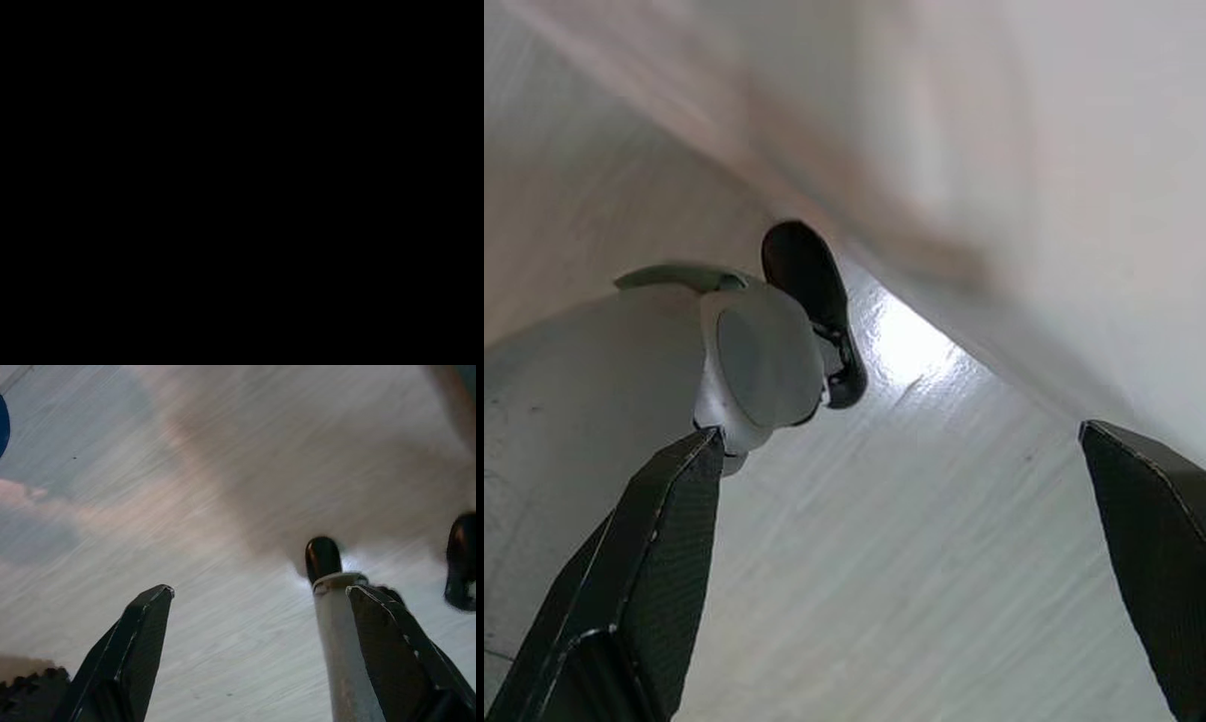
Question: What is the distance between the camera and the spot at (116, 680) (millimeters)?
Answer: 65 millimeters

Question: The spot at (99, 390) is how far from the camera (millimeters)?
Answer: 638 millimeters

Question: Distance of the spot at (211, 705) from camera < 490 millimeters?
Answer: no

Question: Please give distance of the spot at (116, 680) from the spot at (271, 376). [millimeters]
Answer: 639 millimeters

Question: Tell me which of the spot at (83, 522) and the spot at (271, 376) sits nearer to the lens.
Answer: the spot at (271, 376)

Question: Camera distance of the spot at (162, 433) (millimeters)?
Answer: 635 millimeters

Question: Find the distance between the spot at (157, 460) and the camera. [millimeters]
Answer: 637 millimeters

